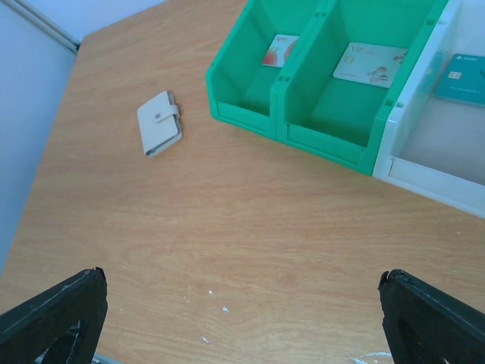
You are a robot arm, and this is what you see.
### If this photo were rotated 90 degrees clockwise, would the thin teal card at (x=462, y=83) end up nearer the top or bottom?
A. top B. bottom
B.

### Was the camera aimed too far right to have the thin teal card at (x=462, y=83) centred?
A. yes B. no
B.

